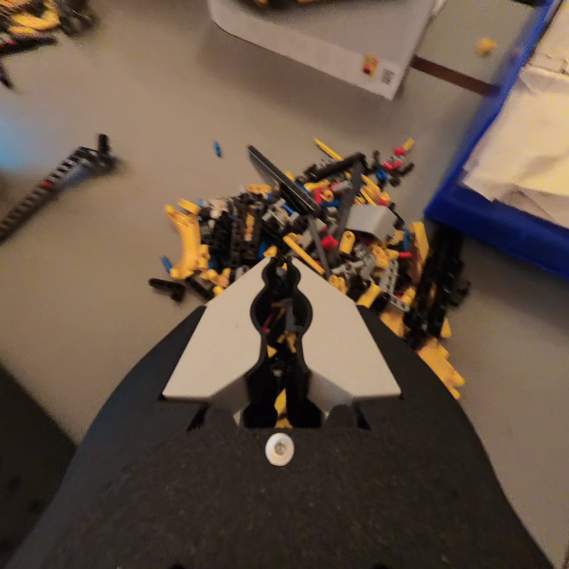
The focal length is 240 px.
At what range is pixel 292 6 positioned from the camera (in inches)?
10.09

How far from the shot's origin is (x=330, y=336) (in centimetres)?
8.2

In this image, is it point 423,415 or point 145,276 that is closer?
point 423,415

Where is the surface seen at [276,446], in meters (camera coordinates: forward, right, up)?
(0.052, -0.002, -0.035)

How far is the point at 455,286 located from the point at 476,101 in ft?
0.749

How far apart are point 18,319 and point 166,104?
272 mm

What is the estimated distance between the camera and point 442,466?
50 millimetres

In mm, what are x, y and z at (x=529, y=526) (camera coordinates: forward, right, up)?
(157, 162, -160)

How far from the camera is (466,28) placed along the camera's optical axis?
0.988 feet

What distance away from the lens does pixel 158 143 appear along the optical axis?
0.265 m

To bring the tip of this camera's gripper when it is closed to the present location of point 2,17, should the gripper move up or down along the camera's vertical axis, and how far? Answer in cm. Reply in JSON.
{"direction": "up", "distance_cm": 35.0}

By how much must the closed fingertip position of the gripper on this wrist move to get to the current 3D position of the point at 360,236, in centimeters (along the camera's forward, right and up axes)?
(4.7, 6.5, 2.5)

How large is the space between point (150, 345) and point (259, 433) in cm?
18.4

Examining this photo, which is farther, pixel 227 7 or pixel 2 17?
pixel 2 17

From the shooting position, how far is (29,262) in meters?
0.227

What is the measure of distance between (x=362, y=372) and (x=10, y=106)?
48.4 centimetres

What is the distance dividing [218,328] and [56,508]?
0.169ft

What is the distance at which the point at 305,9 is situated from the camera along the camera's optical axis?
9.97 inches

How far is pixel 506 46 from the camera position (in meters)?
0.288

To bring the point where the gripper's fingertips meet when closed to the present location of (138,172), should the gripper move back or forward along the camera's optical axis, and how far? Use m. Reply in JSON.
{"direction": "forward", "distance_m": 0.102}

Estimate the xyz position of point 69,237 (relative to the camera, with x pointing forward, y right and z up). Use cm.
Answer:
(23.4, -21.1, 4.6)

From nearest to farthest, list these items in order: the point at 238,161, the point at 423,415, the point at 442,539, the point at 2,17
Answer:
the point at 442,539 → the point at 423,415 → the point at 238,161 → the point at 2,17

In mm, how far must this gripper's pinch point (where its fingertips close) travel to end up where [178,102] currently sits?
270

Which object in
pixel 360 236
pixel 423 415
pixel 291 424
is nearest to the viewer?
pixel 423 415

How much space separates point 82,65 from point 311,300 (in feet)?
1.472

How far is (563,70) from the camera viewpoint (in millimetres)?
195

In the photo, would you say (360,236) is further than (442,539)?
Yes
